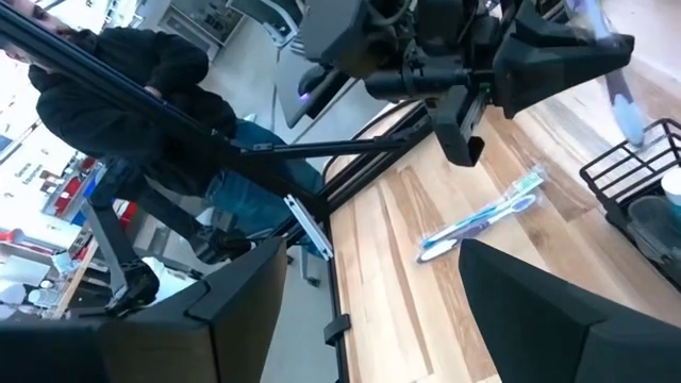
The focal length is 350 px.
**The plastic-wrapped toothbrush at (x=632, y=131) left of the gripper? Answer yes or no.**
No.

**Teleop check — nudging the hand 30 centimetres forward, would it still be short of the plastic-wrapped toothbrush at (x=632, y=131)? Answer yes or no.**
No.

